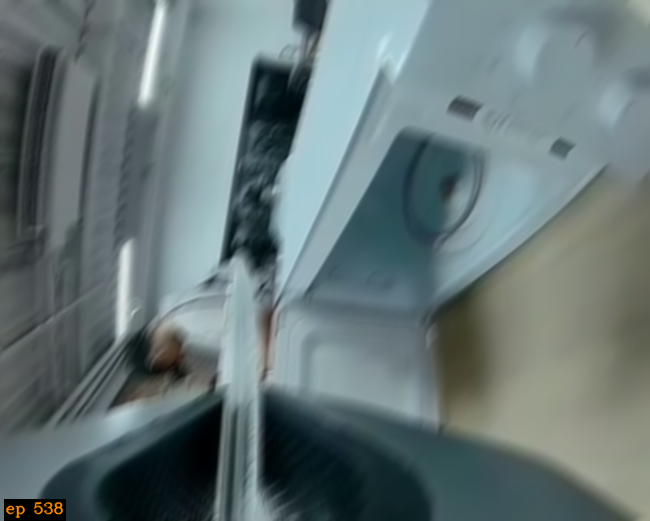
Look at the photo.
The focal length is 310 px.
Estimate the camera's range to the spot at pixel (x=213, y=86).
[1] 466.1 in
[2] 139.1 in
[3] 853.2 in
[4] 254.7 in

2

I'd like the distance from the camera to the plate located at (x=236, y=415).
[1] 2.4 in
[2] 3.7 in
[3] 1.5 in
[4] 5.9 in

2

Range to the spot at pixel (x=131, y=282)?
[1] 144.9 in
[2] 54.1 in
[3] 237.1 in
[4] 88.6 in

1

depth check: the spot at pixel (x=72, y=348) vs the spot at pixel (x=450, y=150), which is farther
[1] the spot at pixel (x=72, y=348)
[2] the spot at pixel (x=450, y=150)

1

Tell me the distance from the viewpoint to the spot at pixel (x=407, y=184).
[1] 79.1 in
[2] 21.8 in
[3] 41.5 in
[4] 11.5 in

2

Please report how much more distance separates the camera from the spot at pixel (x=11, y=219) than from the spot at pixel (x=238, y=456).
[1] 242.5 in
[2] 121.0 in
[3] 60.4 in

3

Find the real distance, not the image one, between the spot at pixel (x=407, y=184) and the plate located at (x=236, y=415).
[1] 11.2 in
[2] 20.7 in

2

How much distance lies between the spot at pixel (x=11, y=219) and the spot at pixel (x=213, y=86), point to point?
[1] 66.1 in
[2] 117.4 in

2

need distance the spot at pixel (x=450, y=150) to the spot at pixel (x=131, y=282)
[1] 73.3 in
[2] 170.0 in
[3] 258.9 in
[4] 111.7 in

2

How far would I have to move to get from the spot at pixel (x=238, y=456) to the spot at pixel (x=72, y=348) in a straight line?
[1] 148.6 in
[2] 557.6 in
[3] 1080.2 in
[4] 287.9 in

1

